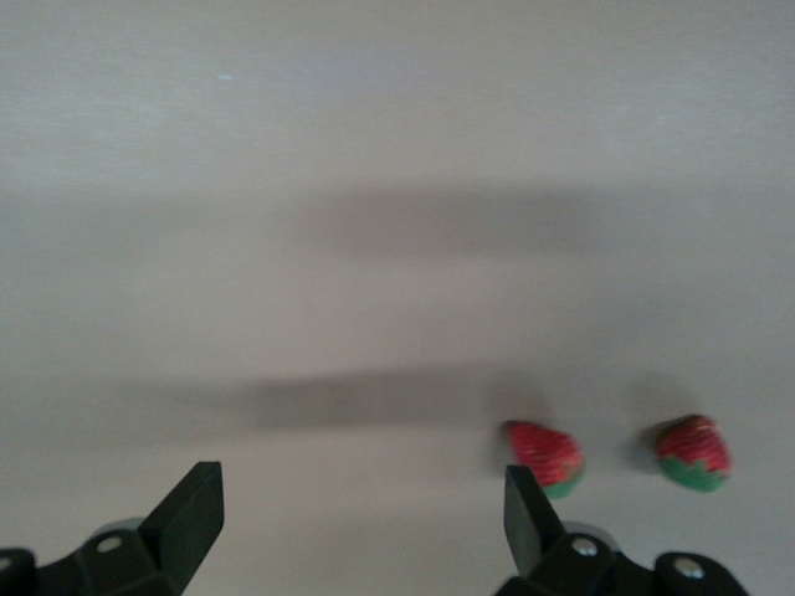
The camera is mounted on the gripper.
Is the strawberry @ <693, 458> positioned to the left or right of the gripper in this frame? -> Right.
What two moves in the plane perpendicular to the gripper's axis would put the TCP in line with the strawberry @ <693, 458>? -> Right: 6.0 inches, down: 1.0 inches.
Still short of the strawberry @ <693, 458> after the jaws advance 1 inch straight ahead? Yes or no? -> Yes.
